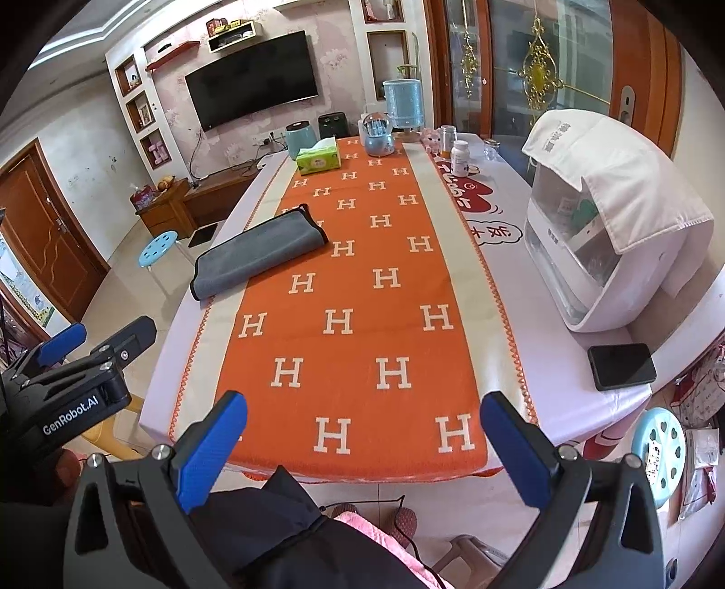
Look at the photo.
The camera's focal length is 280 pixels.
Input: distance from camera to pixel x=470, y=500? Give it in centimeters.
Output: 79.9
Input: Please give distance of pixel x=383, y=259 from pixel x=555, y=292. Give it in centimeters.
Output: 32.0
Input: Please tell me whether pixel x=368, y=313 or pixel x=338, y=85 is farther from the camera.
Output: pixel x=338, y=85
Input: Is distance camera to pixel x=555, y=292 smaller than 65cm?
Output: yes
